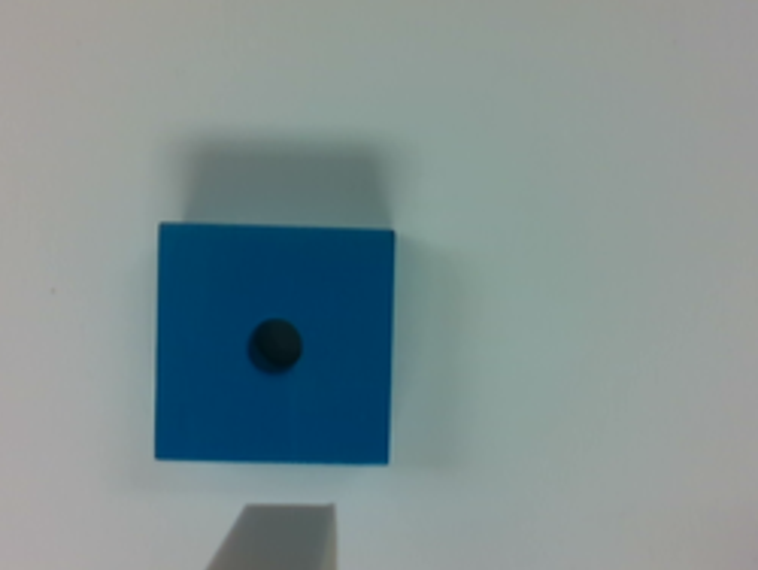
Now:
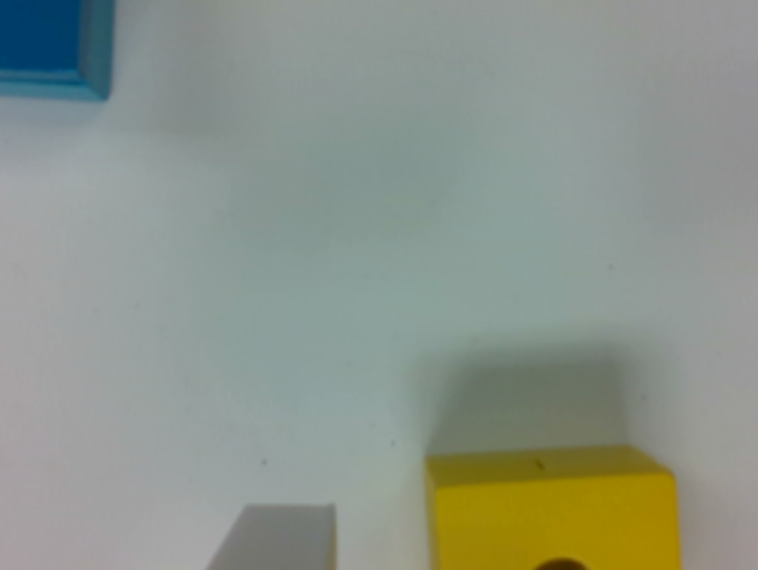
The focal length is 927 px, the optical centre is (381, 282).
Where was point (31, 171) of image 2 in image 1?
[330, 499]
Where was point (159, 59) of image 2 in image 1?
[419, 416]
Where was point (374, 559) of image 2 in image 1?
out of view
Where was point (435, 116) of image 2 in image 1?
[621, 454]
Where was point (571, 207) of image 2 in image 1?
[724, 519]
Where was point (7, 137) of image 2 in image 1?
[312, 475]
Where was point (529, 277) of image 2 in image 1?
out of view
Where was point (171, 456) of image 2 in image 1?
out of view
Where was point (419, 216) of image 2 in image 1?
[611, 527]
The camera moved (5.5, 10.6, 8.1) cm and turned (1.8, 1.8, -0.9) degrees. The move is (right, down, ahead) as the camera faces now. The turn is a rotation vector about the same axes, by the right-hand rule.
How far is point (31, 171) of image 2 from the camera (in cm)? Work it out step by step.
Same point in image 1: (330, 499)
Lens distortion: small
Corrected for the turn = (330, 499) rotated by (-1.8, -1.8, 0.9) degrees = (297, 529)
Disparity in y = 529 - 171 = 358 px
Pixels from centre = 529 - 282 = 247 px
Depth = (focal length * move down - pixels from centre * move ahead) / disparity = (927 * 10.6 - 247 * 8.1) / 358 = (9826.2 - 2000.7) / 358 = 7825.5 / 358 = 21.9 cm
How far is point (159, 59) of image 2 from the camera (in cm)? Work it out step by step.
Same point in image 1: (419, 416)
Lens distortion: small
Corrected for the turn = (419, 416) rotated by (-1.8, -1.8, 0.9) degrees = (388, 446)
Disparity in y = 446 - 59 = 387 px
Pixels from centre = 446 - 282 = 164 px
Depth = (focal length * move down - pixels from centre * move ahead) / disparity = (927 * 10.6 - 164 * 8.1) / 387 = (9826.2 - 1328.4) / 387 = 8497.8 / 387 = 22.0 cm
